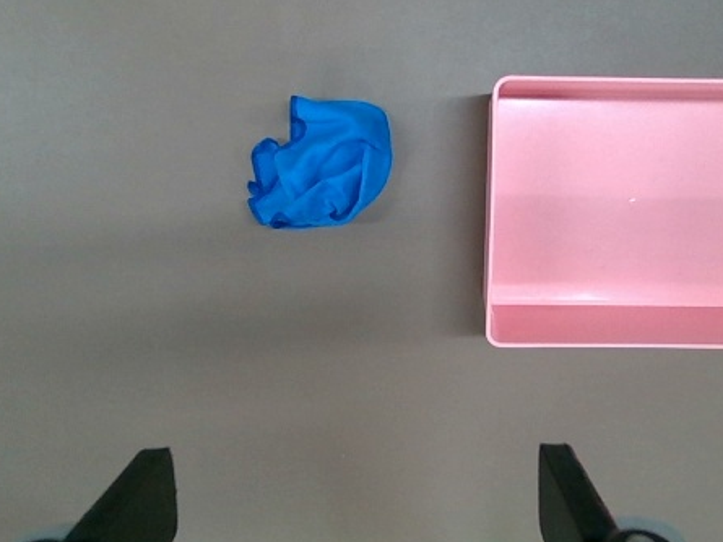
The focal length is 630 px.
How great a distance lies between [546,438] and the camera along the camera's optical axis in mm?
701

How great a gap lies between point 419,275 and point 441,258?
0.03 metres

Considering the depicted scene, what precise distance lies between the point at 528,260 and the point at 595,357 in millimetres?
133

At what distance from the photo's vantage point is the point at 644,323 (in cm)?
61.0

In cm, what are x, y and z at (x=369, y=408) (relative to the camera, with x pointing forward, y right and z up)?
(70.9, 1.0, -15.1)

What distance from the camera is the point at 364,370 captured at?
0.70 m

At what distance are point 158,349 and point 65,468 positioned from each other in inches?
7.39

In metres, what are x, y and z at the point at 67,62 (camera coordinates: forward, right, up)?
(0.644, -0.300, 0.214)

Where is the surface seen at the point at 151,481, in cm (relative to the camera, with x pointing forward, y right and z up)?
(14.2, -4.5, -4.5)

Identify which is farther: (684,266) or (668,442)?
(668,442)

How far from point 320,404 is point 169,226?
255mm

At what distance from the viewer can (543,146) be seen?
2.044ft

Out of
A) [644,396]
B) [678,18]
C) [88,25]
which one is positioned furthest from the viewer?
[644,396]

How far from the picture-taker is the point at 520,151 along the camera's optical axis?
0.63 m

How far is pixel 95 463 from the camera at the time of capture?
29.59 inches

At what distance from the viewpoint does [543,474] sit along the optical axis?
14.6 centimetres

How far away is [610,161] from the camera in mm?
620

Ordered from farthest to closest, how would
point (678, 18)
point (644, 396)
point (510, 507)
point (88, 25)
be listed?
point (510, 507)
point (644, 396)
point (88, 25)
point (678, 18)

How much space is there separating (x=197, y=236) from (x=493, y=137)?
1.073 ft

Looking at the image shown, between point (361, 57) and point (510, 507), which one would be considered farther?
point (510, 507)

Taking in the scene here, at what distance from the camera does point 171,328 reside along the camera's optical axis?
2.313 ft

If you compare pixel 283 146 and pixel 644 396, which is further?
pixel 644 396

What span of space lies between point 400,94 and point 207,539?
0.56 m
